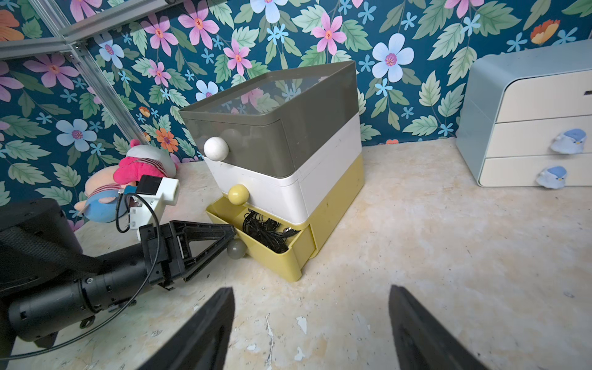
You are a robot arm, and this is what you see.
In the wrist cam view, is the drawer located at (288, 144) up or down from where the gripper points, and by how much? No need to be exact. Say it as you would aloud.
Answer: Up: two centimetres.
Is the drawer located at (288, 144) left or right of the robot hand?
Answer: Left.
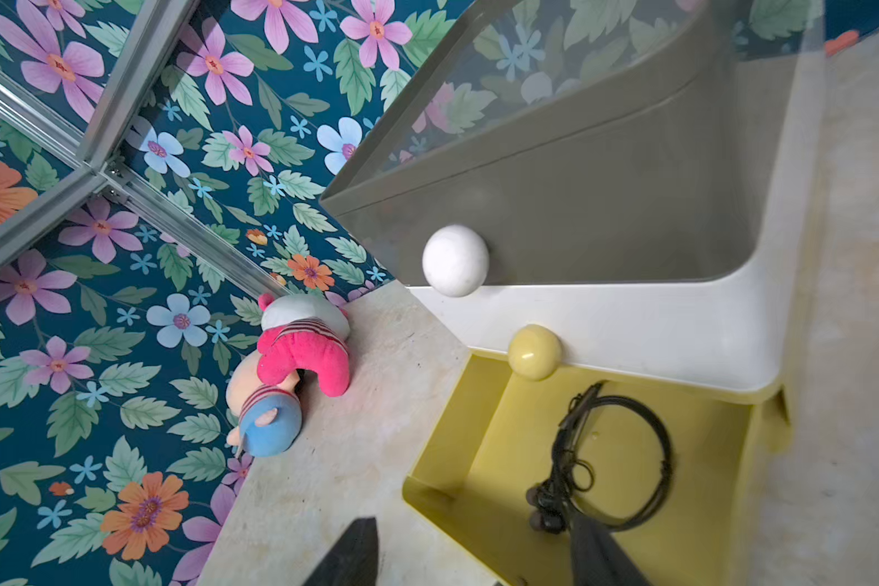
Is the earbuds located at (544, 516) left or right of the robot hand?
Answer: Right.
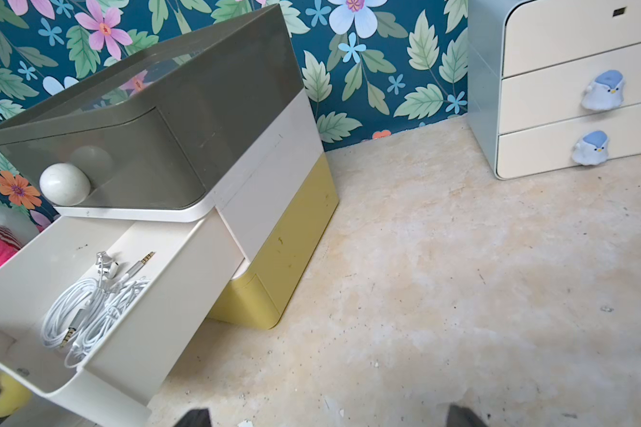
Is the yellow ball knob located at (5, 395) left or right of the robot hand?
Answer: Left.
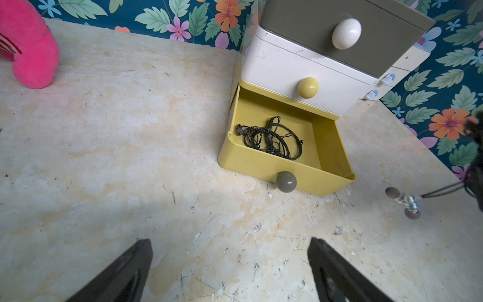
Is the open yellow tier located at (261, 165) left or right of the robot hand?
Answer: Right.
